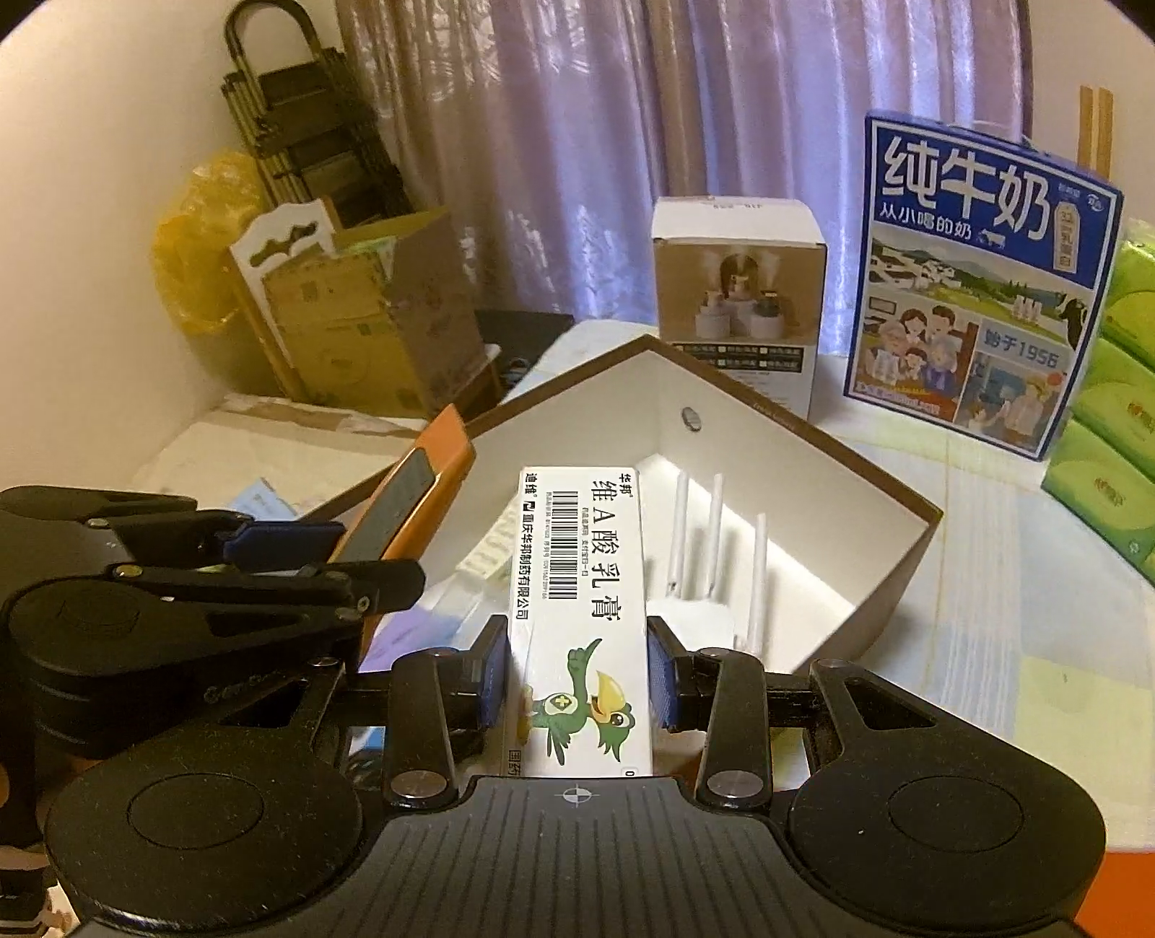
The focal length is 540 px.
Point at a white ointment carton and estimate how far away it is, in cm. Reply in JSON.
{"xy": [578, 578], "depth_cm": 13.7}
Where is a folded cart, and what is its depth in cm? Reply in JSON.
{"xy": [304, 123], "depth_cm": 118.8}
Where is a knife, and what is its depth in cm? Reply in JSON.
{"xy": [412, 491], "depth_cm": 19.8}
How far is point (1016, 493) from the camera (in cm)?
36.3
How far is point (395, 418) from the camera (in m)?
1.151
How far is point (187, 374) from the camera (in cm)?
120.7
